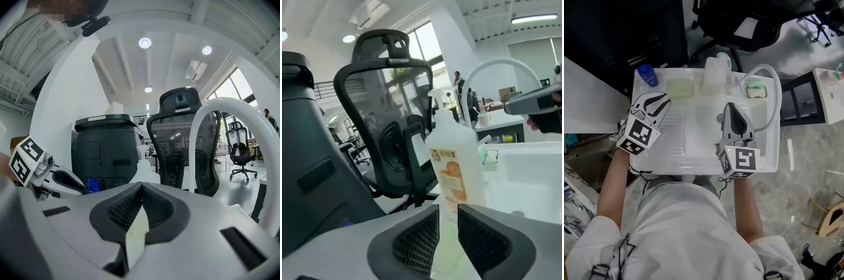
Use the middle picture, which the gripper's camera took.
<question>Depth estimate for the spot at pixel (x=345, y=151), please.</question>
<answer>About 69.9 centimetres from the camera.</answer>
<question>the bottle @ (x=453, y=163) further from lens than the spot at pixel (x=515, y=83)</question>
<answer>No</answer>
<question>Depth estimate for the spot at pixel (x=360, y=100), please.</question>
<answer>About 48.8 centimetres from the camera.</answer>
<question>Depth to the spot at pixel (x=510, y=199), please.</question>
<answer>37.0 centimetres or so.</answer>
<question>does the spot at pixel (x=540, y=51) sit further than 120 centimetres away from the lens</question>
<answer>Yes</answer>
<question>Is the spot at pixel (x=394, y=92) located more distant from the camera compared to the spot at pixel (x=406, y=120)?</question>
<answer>No</answer>
